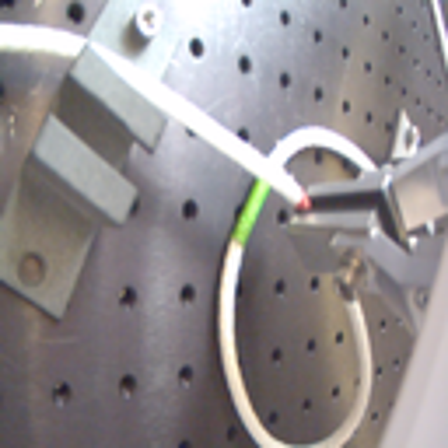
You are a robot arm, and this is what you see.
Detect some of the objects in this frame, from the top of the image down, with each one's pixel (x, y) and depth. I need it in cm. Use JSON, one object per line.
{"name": "metal screw", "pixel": [148, 19], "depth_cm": 12.0}
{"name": "gray metal bracket", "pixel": [68, 183], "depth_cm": 8.6}
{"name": "metal screw", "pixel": [33, 267], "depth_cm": 10.8}

